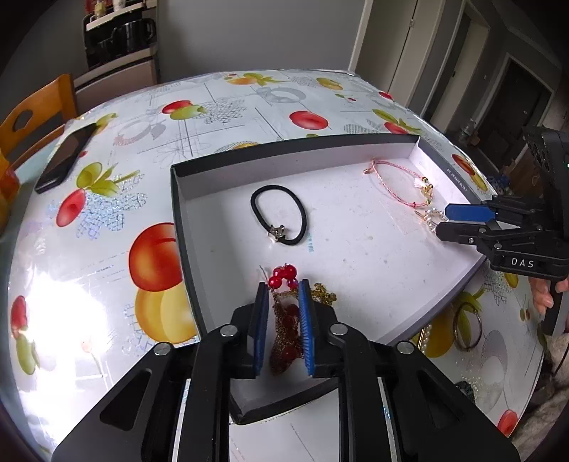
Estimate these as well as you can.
**Is the separation between the spot at pixel column 203, row 311 and the camera under 7cm? True or false?**
False.

**Can you tell how far the shallow grey box at pixel column 285, row 149 is from the camera (cm)?**
The depth of the shallow grey box at pixel column 285, row 149 is 17.9cm.

**Tell me the distance between the camera and the spot at pixel column 391, row 207. (in cm)**
The depth at the spot at pixel column 391, row 207 is 19.9cm.

**The spot at pixel column 103, row 247 nearer to the lens than the spot at pixel column 156, row 173? True or false?**
True.

**How far does the camera sit from the spot at pixel column 279, row 100 (cm)?**
Seen from the camera, the spot at pixel column 279, row 100 lies at a depth of 31.5cm.

**The spot at pixel column 156, row 173 from the spot at pixel column 388, row 320, distance (cm)?**
Measured point to point, the spot at pixel column 156, row 173 and the spot at pixel column 388, row 320 are 25.3cm apart.

**Need depth of the spot at pixel column 413, row 76 from the camera. (in cm)**
From the viewpoint of this photo, the spot at pixel column 413, row 76 is 146.1cm away.

**What's the z-distance of the spot at pixel column 388, row 320 from the camera (cm)?**
From where the picture was taken, the spot at pixel column 388, row 320 is about 13.8cm away.

